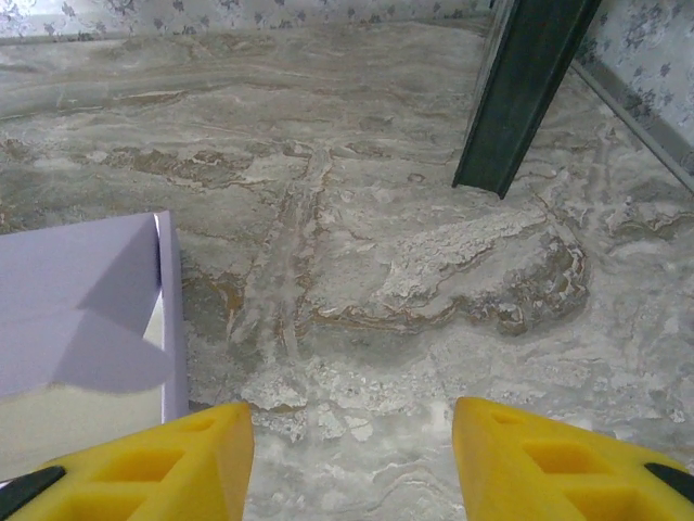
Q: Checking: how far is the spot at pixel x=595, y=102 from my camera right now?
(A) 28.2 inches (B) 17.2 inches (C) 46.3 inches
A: B
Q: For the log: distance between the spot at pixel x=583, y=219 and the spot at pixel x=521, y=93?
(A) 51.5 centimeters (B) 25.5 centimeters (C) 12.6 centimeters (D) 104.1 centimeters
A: C
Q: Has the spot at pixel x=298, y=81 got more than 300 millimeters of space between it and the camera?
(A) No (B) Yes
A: B
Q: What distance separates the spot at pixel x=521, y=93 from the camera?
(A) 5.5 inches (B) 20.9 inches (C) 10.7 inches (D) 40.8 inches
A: C
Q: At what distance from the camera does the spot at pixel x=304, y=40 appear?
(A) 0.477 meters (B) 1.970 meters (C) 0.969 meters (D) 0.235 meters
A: A
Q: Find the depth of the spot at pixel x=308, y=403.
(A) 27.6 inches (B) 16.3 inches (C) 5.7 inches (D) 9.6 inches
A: D
